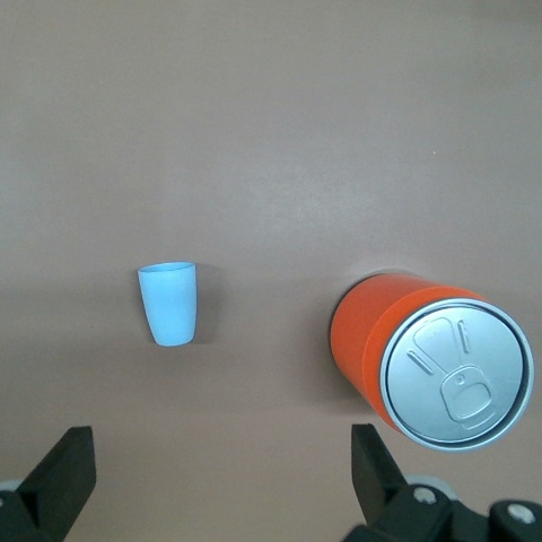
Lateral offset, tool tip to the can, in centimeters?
20.6 cm to the right
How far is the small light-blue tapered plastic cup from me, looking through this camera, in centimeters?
57.5 cm
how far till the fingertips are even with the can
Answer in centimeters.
28.0 cm
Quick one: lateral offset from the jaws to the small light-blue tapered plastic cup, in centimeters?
9.6 cm to the left
